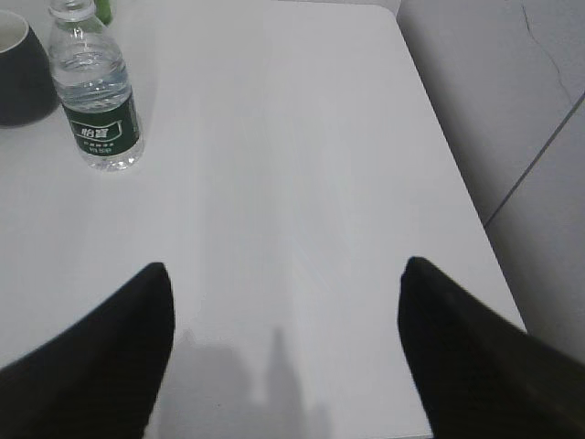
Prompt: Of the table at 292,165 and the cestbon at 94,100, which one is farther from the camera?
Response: the table

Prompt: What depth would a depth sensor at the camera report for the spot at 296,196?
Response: 41.8 cm

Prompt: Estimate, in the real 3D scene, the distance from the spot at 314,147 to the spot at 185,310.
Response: 21.3 cm

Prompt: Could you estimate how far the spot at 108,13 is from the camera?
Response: 57.6 cm

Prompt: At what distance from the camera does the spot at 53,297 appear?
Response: 33.7 cm

